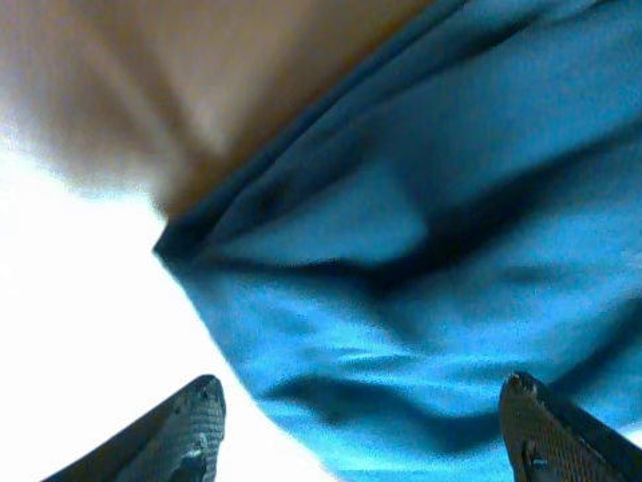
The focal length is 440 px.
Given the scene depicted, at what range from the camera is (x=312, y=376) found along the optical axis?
0.546 ft

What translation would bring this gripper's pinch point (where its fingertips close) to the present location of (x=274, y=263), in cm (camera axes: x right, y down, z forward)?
(-2.3, -2.7, 4.9)

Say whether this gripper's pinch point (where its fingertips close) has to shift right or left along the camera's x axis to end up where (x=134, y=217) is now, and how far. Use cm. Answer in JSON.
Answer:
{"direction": "left", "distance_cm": 6.3}

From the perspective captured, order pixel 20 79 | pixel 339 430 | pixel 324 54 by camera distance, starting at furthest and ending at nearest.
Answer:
pixel 339 430
pixel 324 54
pixel 20 79

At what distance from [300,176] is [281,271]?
0.031 metres

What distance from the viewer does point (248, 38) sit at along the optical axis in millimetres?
124

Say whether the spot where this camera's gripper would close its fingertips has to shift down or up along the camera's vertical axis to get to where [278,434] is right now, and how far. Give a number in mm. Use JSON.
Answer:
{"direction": "down", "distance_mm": 46}

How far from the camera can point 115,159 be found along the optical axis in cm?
12.5

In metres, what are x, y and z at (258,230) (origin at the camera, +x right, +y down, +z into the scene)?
(-0.019, -0.003, 0.141)

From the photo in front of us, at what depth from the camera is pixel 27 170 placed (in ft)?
0.391

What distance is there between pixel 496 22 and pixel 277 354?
135mm

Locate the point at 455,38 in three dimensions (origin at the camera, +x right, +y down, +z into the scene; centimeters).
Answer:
(4.4, -6.6, 13.7)

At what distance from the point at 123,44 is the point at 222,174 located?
41 millimetres

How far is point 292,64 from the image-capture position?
13.0 centimetres

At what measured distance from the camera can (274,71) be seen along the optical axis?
0.129 m

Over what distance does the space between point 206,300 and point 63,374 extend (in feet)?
0.161

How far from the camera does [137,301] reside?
0.466 feet

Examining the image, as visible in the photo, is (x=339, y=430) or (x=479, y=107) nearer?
(x=479, y=107)

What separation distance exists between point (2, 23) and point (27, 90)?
0.048ft

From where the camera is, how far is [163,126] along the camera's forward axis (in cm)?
12.6

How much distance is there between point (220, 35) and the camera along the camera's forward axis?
0.398 feet

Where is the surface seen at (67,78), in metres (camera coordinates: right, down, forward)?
(-0.063, -0.041, 0.115)

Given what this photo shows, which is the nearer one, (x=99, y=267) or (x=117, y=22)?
(x=117, y=22)

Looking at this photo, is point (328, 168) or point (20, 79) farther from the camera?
point (328, 168)

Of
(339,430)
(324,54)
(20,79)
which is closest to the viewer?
(20,79)

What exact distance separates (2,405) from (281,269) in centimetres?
9.3

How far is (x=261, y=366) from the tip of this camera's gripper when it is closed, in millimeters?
71
